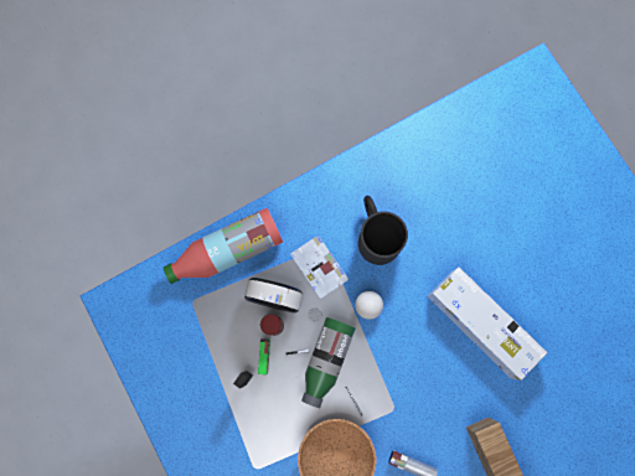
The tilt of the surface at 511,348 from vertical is 90 degrees.
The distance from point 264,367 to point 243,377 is 0.049 meters.
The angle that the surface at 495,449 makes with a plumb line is 90 degrees.
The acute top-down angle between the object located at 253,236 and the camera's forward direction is 69 degrees.
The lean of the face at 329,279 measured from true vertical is 90 degrees.
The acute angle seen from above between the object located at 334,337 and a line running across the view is 69 degrees.
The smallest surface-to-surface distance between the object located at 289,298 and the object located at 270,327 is 0.011 meters.
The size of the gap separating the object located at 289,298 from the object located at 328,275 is 0.029 meters.
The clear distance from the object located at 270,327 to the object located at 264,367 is 0.007 meters.
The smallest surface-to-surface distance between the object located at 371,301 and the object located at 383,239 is 0.045 meters.
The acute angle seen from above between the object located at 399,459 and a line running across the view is 22 degrees.
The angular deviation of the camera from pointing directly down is 10 degrees.
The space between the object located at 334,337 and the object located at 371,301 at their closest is 0.020 meters.
